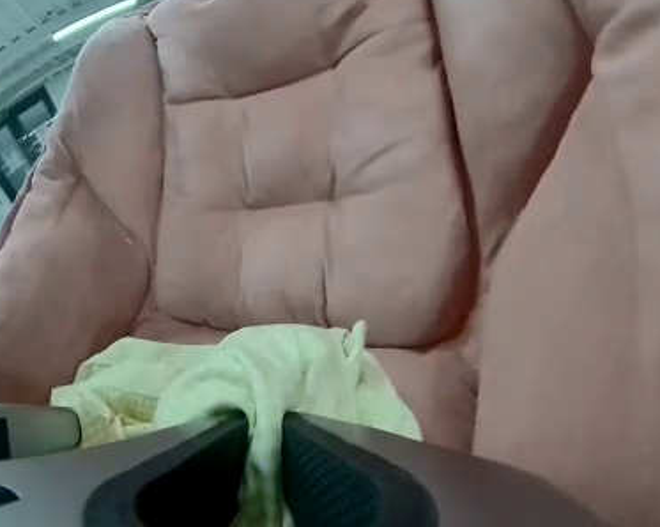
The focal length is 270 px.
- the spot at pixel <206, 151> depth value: 26.3 cm.
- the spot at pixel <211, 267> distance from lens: 26.6 cm.
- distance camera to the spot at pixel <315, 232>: 24.3 cm.
